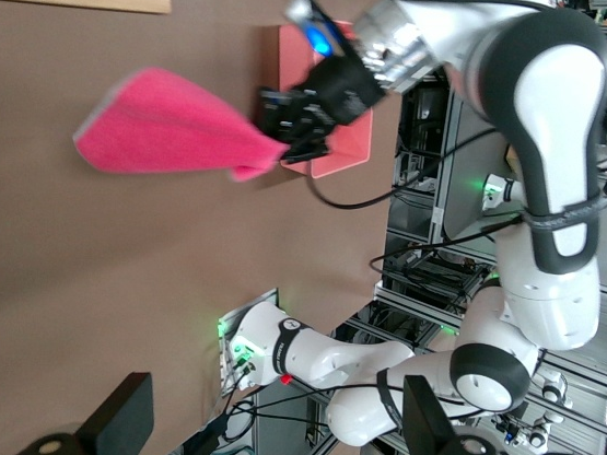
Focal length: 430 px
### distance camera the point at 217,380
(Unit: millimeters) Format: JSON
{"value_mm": 1013}

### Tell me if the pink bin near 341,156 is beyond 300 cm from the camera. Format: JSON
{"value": false}

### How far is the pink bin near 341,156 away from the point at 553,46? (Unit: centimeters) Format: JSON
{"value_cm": 75.0}

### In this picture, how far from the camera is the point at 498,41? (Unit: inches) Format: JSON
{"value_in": 15.5}

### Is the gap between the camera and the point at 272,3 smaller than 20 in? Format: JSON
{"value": false}

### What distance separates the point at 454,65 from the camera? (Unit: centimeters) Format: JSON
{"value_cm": 44.6}

